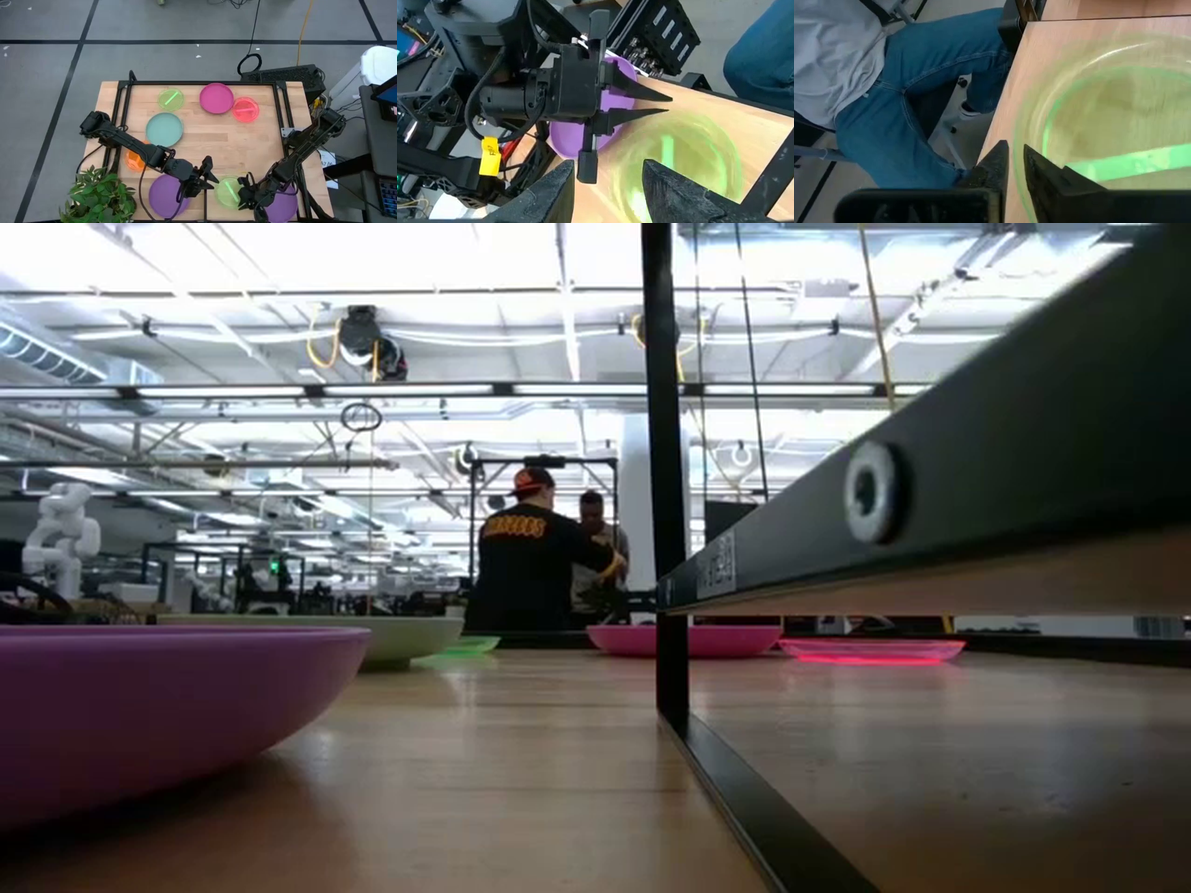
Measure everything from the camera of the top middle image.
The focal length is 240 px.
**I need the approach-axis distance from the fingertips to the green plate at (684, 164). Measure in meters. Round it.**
0.16 meters or so.

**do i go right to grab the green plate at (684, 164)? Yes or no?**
Yes

